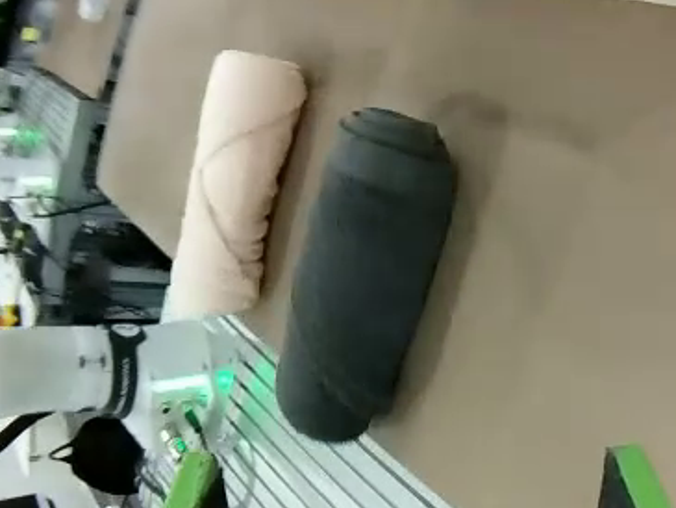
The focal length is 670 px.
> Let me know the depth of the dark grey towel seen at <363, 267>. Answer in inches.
14.9 inches.
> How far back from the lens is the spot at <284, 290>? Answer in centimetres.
55.1 centimetres.
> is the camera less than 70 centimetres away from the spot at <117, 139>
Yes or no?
No.
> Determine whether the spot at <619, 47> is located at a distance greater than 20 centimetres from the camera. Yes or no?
Yes.
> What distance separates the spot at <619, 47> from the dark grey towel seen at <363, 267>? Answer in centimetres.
18.7 centimetres.
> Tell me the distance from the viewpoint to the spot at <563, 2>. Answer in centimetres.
35.9 centimetres.
